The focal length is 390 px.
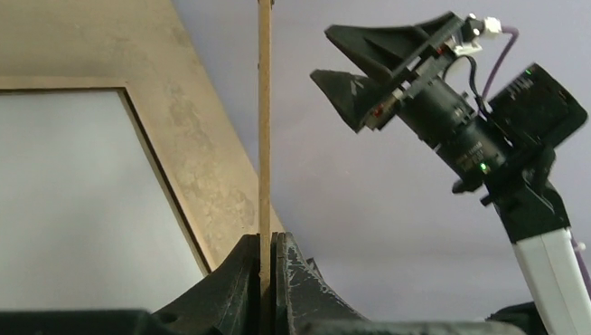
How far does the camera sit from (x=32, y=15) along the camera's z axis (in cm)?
47.2

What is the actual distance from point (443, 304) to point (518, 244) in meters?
0.471

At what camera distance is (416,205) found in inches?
31.18

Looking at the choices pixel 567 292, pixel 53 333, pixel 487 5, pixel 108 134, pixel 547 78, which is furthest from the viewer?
pixel 487 5

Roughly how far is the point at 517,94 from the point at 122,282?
0.456m

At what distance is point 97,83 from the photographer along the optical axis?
0.515 m

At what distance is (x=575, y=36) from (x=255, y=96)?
58.2 cm

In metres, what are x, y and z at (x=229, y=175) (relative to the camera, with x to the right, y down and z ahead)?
(-0.125, 0.015, 0.739)

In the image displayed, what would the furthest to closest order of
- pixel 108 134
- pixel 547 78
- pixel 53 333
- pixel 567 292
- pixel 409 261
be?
pixel 409 261, pixel 108 134, pixel 567 292, pixel 547 78, pixel 53 333

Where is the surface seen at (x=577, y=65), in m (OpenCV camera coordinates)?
(0.470, -0.169, 0.649)

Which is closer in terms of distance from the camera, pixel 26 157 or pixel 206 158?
pixel 26 157

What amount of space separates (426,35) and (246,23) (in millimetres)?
522

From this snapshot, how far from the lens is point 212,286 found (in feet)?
0.291

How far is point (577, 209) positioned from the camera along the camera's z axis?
701 mm

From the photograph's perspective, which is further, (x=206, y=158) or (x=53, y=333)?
(x=206, y=158)

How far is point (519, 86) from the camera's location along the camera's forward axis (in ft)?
1.167

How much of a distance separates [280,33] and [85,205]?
0.514 meters

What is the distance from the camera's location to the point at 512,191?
37.9cm

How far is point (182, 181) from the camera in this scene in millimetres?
609

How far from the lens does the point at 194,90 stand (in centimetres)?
74.2

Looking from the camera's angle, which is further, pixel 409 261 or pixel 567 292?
pixel 409 261

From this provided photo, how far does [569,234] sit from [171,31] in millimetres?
711

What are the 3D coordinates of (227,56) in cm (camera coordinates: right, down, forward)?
(-14.6, -23.6, 82.9)
